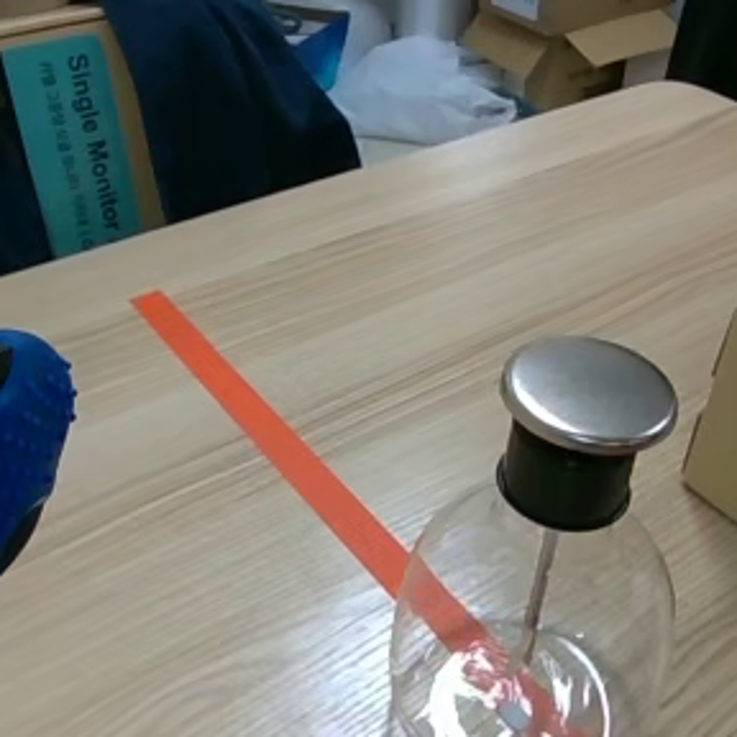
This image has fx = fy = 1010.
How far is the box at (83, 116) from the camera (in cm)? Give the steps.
Physical size ≈ 7.9 cm
Opposite edges: (19, 145), (134, 95)
Size in pixels = √((134 - 19)² + (145 - 95)²) = 125 px
Depth = focal length · physical size / size in pixels = 1010 · 7.9 / 125 = 63.8 cm
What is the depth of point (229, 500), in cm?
44.5
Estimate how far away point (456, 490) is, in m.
0.455
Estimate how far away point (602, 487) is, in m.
0.281
